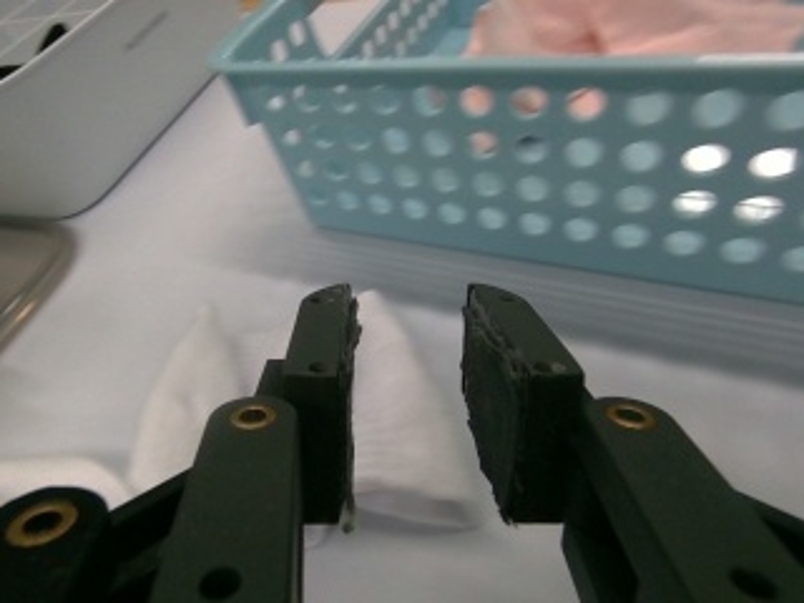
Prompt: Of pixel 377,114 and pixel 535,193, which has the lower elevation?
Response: pixel 535,193

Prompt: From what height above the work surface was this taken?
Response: approx. 15.5 centimeters

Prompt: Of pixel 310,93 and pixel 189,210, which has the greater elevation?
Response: pixel 310,93

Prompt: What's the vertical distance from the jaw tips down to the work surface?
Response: approx. 6.6 centimeters

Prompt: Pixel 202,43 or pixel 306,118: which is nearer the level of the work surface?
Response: pixel 202,43

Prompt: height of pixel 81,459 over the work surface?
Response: approx. 0.0 centimeters

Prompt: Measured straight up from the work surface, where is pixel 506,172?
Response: approx. 4.4 centimeters

